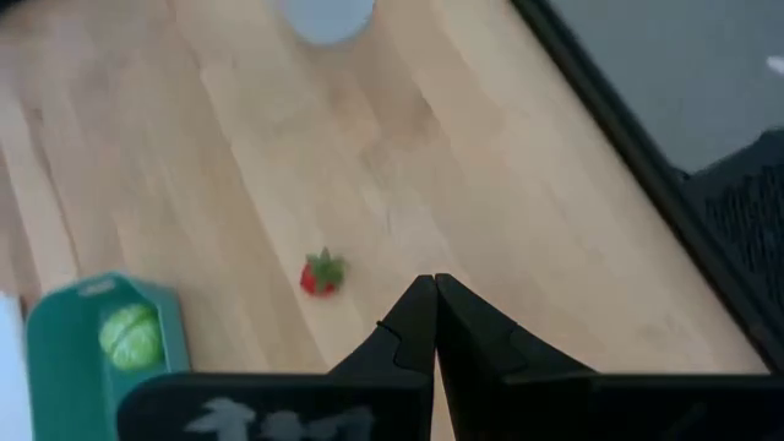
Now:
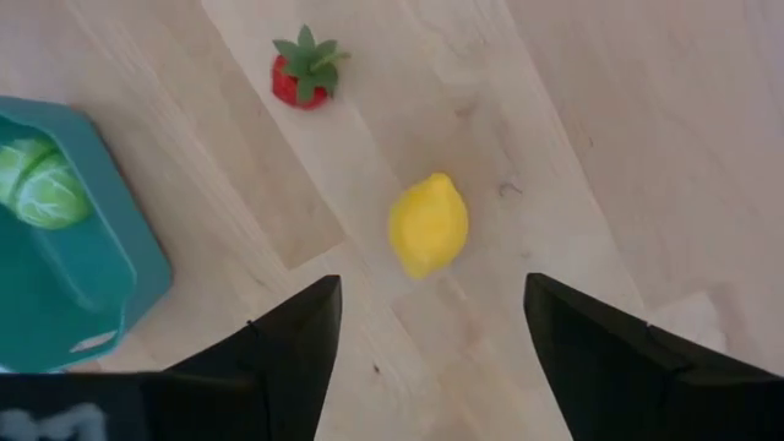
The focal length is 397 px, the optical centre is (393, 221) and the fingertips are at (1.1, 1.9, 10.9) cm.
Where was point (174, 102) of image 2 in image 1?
[236, 289]
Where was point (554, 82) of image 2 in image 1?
[477, 287]
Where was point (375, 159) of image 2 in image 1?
[361, 335]
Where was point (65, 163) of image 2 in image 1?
[155, 322]
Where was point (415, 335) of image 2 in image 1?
out of view
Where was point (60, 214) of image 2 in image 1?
[138, 359]
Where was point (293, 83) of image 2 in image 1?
[314, 281]
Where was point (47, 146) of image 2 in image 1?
[147, 310]
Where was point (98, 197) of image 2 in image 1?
[169, 348]
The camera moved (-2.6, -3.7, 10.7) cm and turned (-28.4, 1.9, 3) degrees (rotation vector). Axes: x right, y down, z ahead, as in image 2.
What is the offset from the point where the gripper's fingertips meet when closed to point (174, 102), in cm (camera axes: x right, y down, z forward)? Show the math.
Match in image 1: (236, 289)
Lens distortion: small
With the camera's turn undone = (236, 289) rotated by (28.4, -1.9, -3) degrees = (213, 96)
Disparity in x = 213 - 174 = 39 px
Pixels from centre = 213 - 393 = -180 px
Depth = (focal length * move right - pixels from centre * move ahead) / disparity = (397 * (-2.6) - (-180) * 10.7) / 39 = (-1032.2 - (-1926)) / 39 = 893.8 / 39 = 22.9 cm
Right of the camera ~ -12.8 cm
Down from the camera ~ -6.9 cm
From the fingertips = (right, down, depth) - fingertips = (-12.8, -6.9, 22.9) - (1.1, 1.9, 10.9) = (-13.9, -8.8, 12.0) cm
Between the fingers? no
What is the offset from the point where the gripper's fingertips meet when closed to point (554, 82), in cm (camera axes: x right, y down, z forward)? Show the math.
Match in image 1: (477, 287)
Lens distortion: small
With the camera's turn undone = (477, 287) rotated by (28.4, -1.9, -3) degrees = (465, 80)
Disparity in x = 465 - 554 = -89 px
Pixels from centre = 465 - 393 = 72 px
Depth = (focal length * move right - pixels from centre * move ahead) / disparity = (397 * (-2.6) - 72 * 10.7) / (-89) = (-1032.2 - 770.4) / (-89) = -1802.6 / (-89) = 20.3 cm
Right of the camera = (x - centre x) * depth / focal length = (554 - 393) * 20.3 / 397 = 8.2 cm
Down from the camera = (y - centre y) * depth / focal length = (82 - 221) * 20.3 / 397 = -7.1 cm
From the fingertips = (right, down, depth) - fingertips = (8.2, -7.1, 20.3) - (1.1, 1.9, 10.9) = (7.1, -9.0, 9.4) cm
Between the fingers? no
